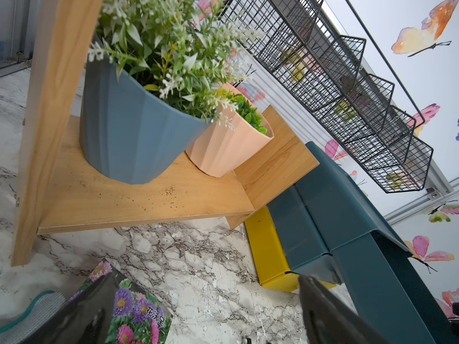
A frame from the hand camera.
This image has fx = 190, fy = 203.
- gripper tip distance to the flower seed packet (metres): 0.173
